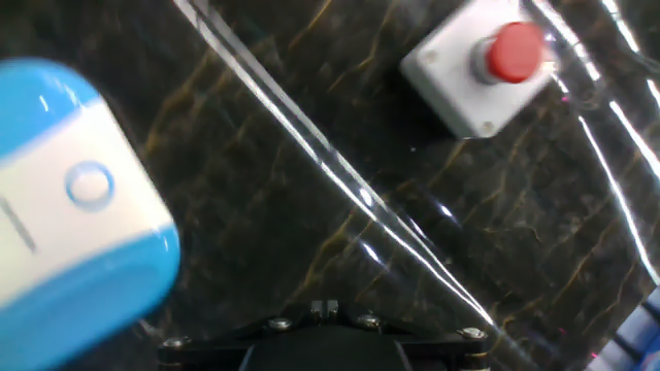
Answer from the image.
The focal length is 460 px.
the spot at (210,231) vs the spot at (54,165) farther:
The spot at (210,231)
